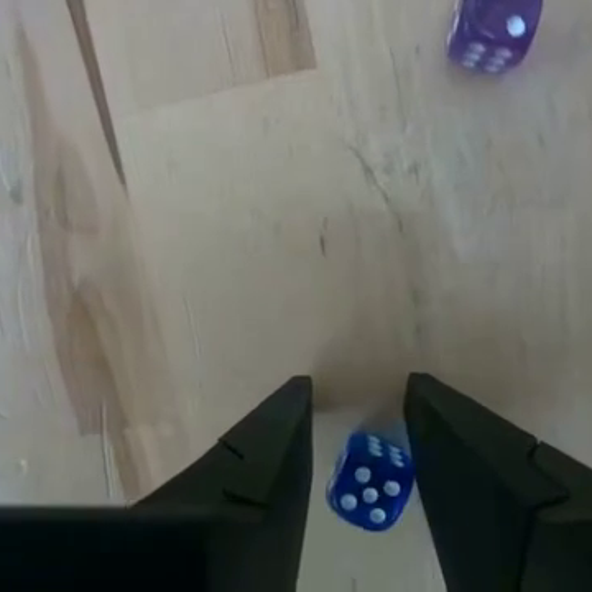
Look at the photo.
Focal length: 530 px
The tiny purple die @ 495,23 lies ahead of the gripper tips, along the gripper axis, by 0.6 cm.
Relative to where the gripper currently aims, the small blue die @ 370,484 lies 0.1 cm right and 1.4 cm down.
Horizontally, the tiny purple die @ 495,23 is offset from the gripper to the right.
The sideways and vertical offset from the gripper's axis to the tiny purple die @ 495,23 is 2.1 cm right and 6.9 cm up.
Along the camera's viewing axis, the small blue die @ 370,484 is 10.4 cm out.
